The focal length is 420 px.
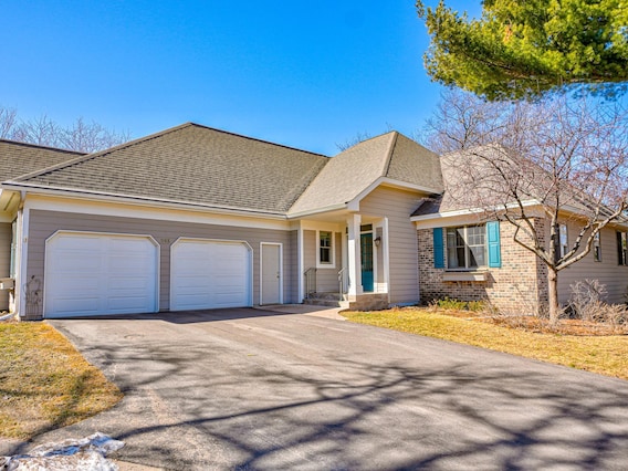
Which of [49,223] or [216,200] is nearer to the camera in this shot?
[49,223]

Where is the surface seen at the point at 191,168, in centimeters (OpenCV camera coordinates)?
(-397, -217, 1383)

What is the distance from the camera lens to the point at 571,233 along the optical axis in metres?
13.2

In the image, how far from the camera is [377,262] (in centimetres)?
1362

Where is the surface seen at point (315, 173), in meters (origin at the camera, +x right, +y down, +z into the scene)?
(0.07, -2.60, 17.66)

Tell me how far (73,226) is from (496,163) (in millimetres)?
10577

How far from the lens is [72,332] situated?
8151mm

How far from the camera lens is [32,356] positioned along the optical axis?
6.02 meters

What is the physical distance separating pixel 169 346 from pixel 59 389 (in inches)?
96.7

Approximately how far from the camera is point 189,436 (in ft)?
11.6

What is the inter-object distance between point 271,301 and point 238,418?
9.97m

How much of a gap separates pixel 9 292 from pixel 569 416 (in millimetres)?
14390

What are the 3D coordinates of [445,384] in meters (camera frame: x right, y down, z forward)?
(1.60, 1.82, 5.17)

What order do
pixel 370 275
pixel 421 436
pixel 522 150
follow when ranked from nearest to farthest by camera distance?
1. pixel 421 436
2. pixel 522 150
3. pixel 370 275

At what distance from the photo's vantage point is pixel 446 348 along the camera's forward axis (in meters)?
7.25

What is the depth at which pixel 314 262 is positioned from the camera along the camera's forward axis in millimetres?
14446

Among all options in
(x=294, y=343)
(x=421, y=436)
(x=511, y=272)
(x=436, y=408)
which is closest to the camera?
(x=421, y=436)

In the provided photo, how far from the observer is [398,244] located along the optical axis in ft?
44.6

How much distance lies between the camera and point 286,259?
14.3 m

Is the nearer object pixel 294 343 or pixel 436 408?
pixel 436 408

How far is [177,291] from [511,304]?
366 inches

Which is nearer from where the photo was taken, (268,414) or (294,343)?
(268,414)

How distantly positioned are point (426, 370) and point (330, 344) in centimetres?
214
